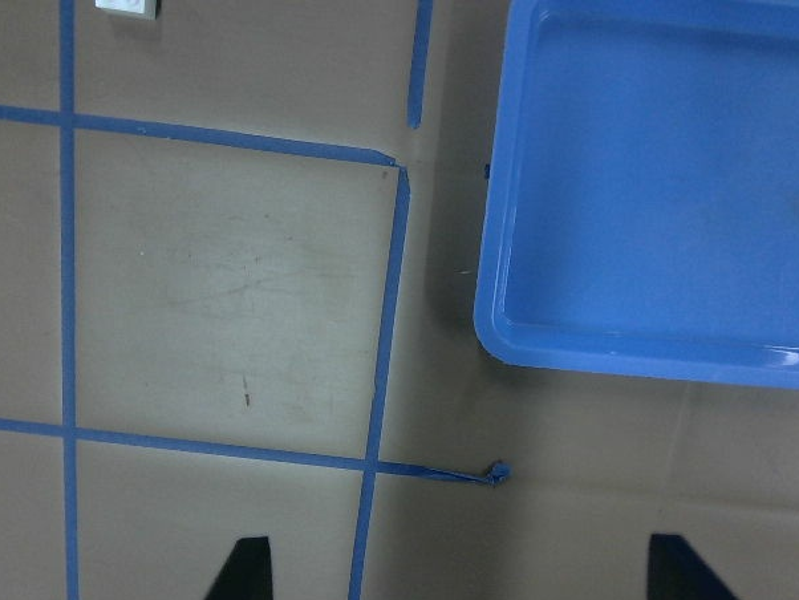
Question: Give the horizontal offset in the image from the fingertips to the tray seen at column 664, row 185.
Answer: Probably 16.6 cm right.

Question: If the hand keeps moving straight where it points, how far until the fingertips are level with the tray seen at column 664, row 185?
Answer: Roughly 29.2 cm ahead of the tips.

